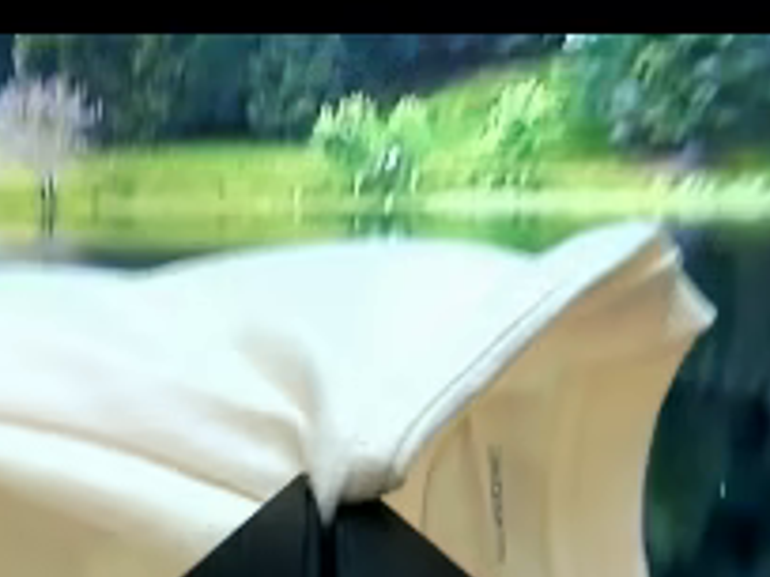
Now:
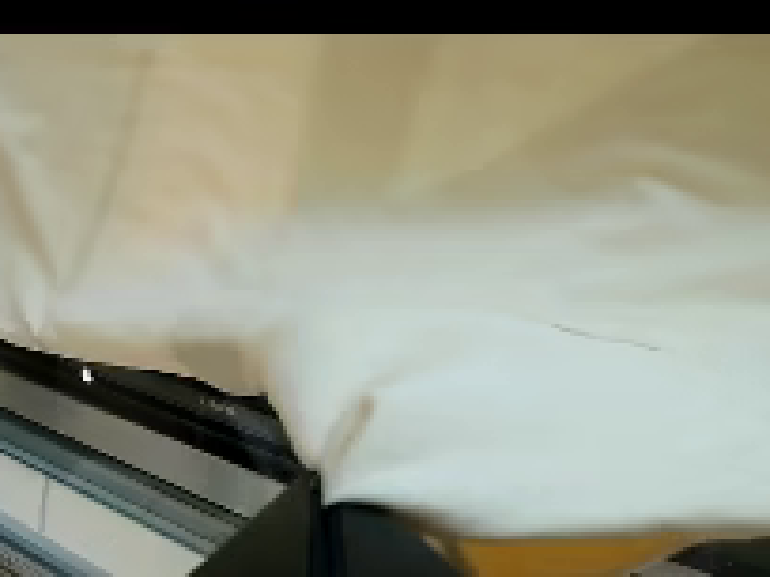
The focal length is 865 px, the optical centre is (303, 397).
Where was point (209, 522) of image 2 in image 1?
out of view
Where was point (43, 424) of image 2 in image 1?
out of view
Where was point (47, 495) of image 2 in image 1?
out of view
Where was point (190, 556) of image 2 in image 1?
out of view
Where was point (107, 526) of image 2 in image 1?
out of view
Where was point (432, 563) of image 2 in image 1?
on the gripper
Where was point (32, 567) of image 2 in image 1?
out of view
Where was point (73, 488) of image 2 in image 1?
out of view
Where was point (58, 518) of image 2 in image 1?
out of view
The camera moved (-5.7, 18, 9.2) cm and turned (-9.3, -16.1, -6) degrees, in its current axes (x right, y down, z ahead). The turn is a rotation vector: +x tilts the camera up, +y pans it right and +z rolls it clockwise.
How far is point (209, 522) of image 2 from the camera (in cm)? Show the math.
In image 1: out of view, so can't triangulate
Estimated depth ≈ 44.2 cm
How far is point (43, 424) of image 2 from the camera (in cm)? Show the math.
In image 1: out of view, so can't triangulate
Estimated depth ≈ 52.4 cm
